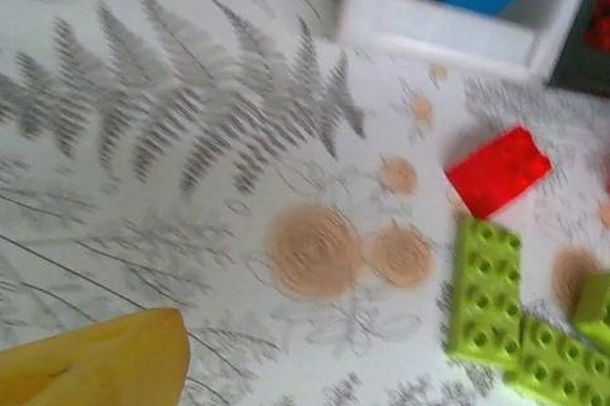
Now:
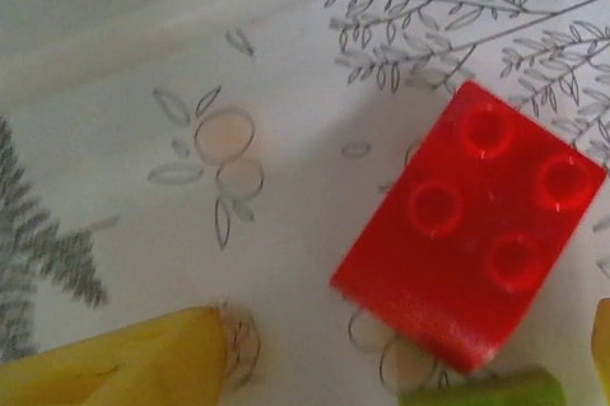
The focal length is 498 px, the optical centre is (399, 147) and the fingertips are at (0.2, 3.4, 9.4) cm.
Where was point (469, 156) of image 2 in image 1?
[518, 145]
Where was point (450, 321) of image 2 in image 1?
[498, 186]
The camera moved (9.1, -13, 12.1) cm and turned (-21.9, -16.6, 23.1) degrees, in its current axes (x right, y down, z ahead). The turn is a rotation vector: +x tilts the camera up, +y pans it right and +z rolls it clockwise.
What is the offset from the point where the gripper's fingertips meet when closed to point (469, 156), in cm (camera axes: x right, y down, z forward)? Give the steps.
Match in image 1: (518, 145)
Lens distortion: small
Without the rotation = (518, 145) rotated by (21.9, 16.6, -23.1) degrees = (650, -159)
Disparity in y = -159 - 156 = -315 px
Pixels from centre = -159 - 147 = -306 px
Depth = (focal length × move down - pixels from centre × move ahead) / disparity = (498 × (-13) - (-306) × 12.1) / (-315) = (-6474 - (-3702.6)) / (-315) = -2771.4 / (-315) = 8.8 cm
Right of the camera = (x - centre x) × depth / focal length = (469 - 399) × 8.8 / 498 = 1.2 cm
Down from the camera = (y - centre y) × depth / focal length = (156 - 147) × 8.8 / 498 = 0.2 cm
Offset = (right, down, depth) - fingertips = (1.2, 0.2, 8.8) - (0.2, 3.4, 9.4) = (1.0, -3.2, -0.6) cm
Between the fingers? no
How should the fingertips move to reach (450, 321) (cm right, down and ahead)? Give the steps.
Match in image 1: (498, 186)
Lens distortion: small
Without the rotation = (498, 186) rotated by (21.9, 16.6, -23.1) degrees = (638, -96)
Disparity in y = -96 - 321 = -417 px
Pixels from centre = -96 - 147 = -243 px
Depth = (focal length × move down - pixels from centre × move ahead) / disparity = (498 × (-13) - (-243) × 12.1) / (-417) = (-6474 - (-2940.3)) / (-417) = -3533.7 / (-417) = 8.5 cm
Right of the camera = (x - centre x) × depth / focal length = (450 - 399) × 8.5 / 498 = 0.9 cm
Down from the camera = (y - centre y) × depth / focal length = (321 - 147) × 8.5 / 498 = 3.0 cm
Offset = (right, down, depth) - fingertips = (0.9, 3.0, 8.5) - (0.2, 3.4, 9.4) = (0.7, -0.4, -0.9) cm
Between the fingers? yes
